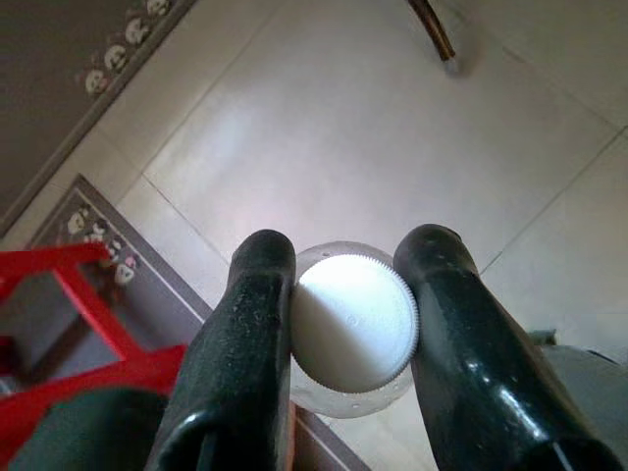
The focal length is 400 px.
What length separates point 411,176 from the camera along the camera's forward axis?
2.158ft

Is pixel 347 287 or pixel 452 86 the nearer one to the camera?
pixel 347 287

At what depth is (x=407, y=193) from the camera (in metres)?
0.658

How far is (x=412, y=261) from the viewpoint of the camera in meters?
0.086

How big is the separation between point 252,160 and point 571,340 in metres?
0.606

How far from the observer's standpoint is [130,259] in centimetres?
79.2

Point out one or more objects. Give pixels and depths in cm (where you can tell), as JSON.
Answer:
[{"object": "clear bottle", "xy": [354, 319]}, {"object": "floor tiles", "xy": [324, 129], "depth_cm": 70.6}]

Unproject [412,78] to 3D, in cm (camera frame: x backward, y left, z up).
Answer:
(-66.8, -16.2, 26.1)

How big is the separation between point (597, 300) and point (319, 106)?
1.796ft

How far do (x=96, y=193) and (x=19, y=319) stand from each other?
1.081 ft

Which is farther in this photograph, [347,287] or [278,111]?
[278,111]

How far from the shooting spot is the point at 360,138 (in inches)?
26.97

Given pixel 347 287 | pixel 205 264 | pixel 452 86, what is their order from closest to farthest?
pixel 347 287 → pixel 452 86 → pixel 205 264

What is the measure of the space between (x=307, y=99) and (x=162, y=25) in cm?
36.2

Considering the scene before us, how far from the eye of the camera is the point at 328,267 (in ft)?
0.269

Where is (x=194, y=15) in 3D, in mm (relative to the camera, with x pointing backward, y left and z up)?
(-800, 249, 444)

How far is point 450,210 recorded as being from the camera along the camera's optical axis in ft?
2.105

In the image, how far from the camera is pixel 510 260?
620 mm
